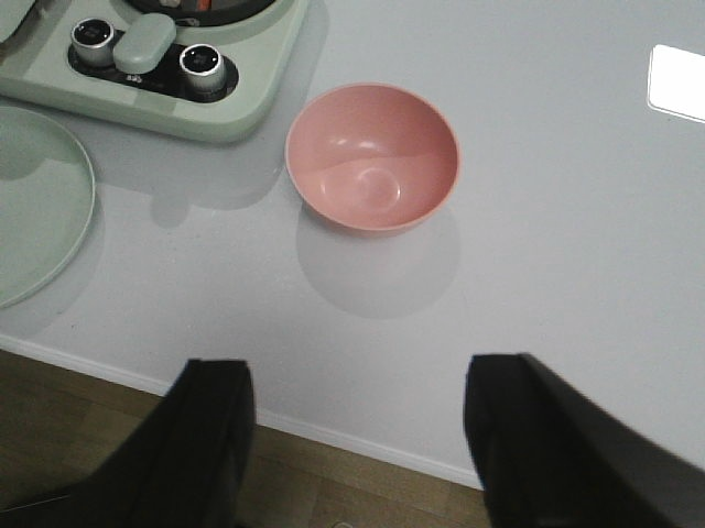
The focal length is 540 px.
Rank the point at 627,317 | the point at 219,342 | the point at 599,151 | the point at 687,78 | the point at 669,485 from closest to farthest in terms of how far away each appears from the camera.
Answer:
the point at 669,485 < the point at 219,342 < the point at 627,317 < the point at 599,151 < the point at 687,78

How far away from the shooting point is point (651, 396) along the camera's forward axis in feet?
1.335

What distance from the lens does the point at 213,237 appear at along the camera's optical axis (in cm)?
43.9

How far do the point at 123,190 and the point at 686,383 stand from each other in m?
0.466

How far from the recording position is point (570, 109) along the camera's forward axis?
0.516 metres

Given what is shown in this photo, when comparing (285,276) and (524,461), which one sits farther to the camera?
(285,276)

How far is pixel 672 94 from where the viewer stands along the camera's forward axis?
532mm

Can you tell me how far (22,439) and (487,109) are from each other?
40.07 inches

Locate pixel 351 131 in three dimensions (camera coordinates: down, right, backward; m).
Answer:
(-0.100, 0.002, -0.454)

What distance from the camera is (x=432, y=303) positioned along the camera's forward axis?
427mm

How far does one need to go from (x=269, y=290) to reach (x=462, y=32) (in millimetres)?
331

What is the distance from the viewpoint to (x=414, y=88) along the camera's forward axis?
0.516 meters

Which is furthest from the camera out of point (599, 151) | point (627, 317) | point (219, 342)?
point (599, 151)

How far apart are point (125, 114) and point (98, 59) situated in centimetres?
4.3

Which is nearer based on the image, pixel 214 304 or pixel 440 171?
pixel 214 304

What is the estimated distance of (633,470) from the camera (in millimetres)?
74

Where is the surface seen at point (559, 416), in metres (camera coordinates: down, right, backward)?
(0.027, 0.034, -0.089)

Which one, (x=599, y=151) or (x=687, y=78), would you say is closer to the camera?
(x=599, y=151)

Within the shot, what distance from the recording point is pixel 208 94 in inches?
16.54

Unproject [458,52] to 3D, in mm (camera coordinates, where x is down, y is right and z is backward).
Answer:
(-196, 108, -537)

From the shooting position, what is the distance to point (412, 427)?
0.388 meters

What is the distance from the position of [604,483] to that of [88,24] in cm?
46.0

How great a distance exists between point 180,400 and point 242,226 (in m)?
0.356
